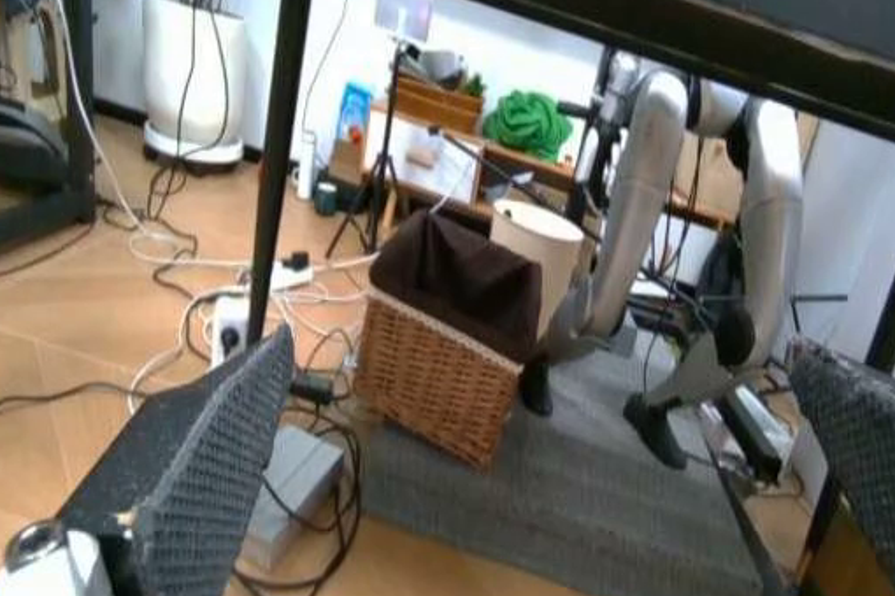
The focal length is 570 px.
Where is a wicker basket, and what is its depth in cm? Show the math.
Position in the image: (430, 377)
Edges: (362, 342), (504, 419)
Span in the image = √((504 − 362)² + (419 − 342)²) = 162 px
Actual span ≈ 28.9 cm
Depth = focal length × actual span ÷ span in the image = 570 × 28.9 ÷ 162 = 101.7 cm
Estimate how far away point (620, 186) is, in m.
1.069
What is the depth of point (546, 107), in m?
2.379
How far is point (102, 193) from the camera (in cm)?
197.0
